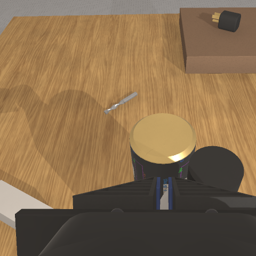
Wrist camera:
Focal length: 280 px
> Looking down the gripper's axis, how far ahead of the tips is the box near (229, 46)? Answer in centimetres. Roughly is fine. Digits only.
40
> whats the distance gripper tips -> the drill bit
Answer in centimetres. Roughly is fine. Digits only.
33
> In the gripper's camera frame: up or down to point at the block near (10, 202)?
down
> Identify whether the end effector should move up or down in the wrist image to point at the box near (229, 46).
up
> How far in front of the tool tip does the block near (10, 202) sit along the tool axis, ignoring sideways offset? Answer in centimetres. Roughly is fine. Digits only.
14
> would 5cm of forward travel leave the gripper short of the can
Yes
